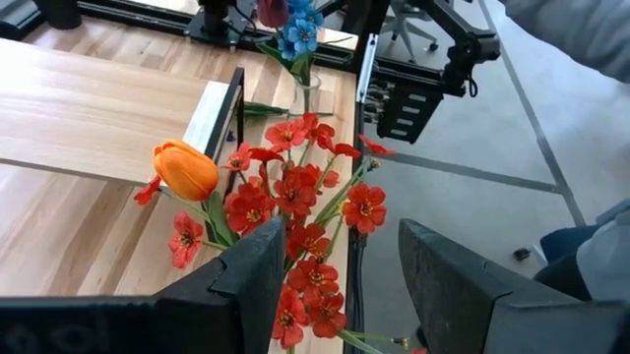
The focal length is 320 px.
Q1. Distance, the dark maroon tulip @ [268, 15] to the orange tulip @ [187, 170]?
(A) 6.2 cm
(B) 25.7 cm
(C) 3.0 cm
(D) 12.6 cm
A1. (B) 25.7 cm

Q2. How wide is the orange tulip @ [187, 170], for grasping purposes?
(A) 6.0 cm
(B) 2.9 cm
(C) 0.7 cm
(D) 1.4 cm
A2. (B) 2.9 cm

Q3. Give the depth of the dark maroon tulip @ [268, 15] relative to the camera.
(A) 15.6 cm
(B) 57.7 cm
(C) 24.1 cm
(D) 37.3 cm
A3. (D) 37.3 cm

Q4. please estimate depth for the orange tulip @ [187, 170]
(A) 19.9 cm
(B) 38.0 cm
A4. (A) 19.9 cm

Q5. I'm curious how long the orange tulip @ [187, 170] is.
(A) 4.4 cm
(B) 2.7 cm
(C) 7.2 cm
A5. (A) 4.4 cm

